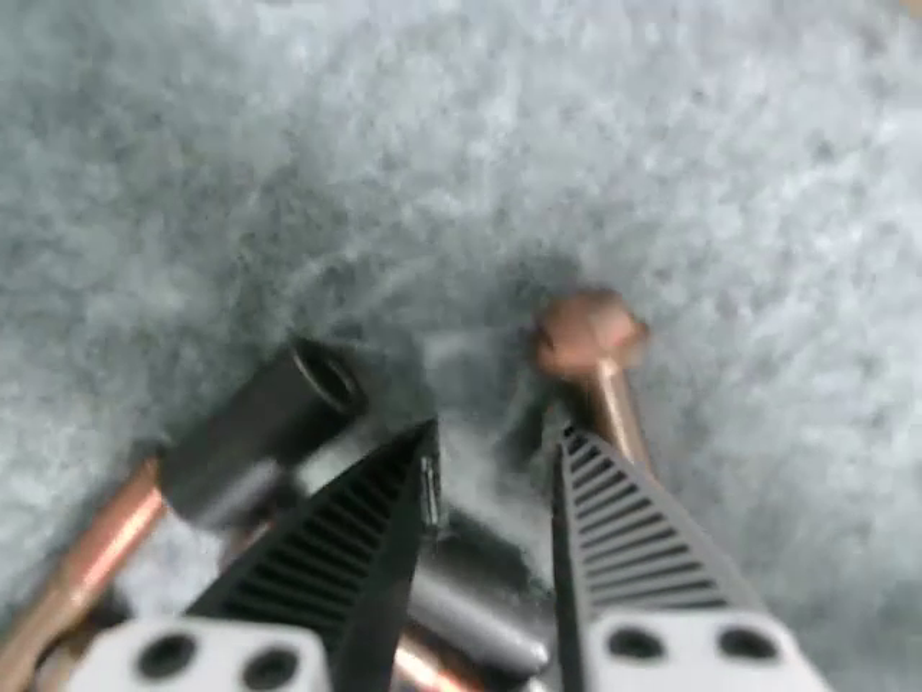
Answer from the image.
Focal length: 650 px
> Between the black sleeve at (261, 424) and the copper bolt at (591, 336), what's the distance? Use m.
0.055 m.
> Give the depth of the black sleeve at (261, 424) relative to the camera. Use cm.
10.3 cm.
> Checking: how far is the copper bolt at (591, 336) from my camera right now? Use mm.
109 mm.
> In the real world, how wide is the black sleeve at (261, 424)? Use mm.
15 mm.
